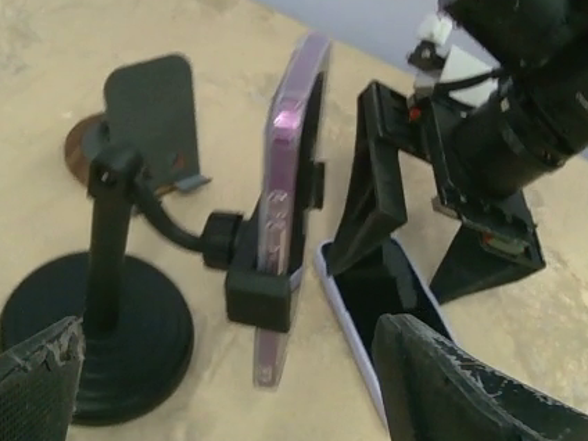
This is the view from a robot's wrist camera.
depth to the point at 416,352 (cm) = 12.7
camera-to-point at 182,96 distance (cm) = 41.1
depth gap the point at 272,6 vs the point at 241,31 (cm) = 10.6
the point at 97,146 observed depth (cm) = 43.7
